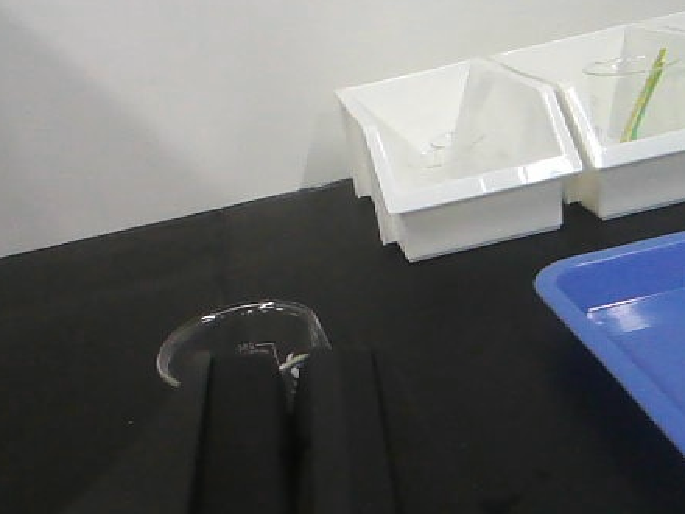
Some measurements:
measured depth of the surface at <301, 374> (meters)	0.110
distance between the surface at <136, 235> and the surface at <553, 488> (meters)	0.571
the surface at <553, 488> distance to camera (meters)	0.378
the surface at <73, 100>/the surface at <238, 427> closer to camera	surface at <238, 427>
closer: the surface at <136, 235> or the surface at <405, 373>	surface at <405, 373>
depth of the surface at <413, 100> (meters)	0.788
